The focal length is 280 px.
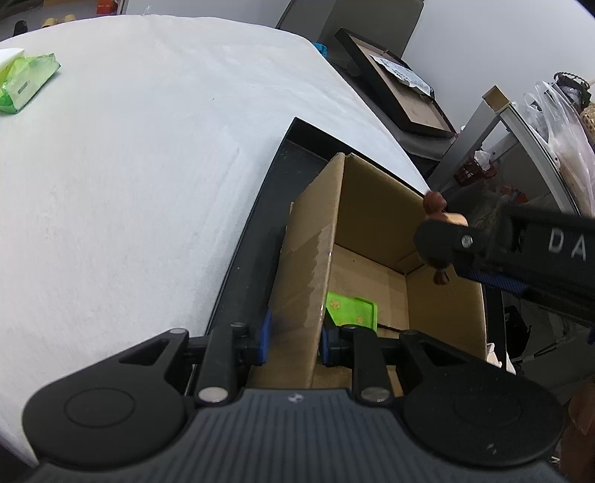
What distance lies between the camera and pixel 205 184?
22.7 cm

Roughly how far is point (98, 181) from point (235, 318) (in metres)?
0.157

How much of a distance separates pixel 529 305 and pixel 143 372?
39.66 inches

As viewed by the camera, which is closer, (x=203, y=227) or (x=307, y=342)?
(x=307, y=342)

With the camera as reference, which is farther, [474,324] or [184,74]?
[184,74]

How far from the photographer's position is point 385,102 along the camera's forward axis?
0.543m

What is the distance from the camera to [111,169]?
7.47 inches

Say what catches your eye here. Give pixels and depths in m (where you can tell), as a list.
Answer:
- black tray (260, 208)
- cardboard box (319, 237): 0.145 m

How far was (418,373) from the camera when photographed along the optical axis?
0.221 feet

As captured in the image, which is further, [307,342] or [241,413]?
[307,342]

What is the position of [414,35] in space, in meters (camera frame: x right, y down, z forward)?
(0.435, -0.773, 0.714)

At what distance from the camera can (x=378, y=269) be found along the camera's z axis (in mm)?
262

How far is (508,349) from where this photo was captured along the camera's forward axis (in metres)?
0.588

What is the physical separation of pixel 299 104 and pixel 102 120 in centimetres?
26.9

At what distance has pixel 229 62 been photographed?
1.139 ft

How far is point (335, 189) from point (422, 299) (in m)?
0.156

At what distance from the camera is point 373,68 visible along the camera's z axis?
52.7 cm

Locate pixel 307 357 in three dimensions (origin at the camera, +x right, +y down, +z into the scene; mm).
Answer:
(5, 45, 106)
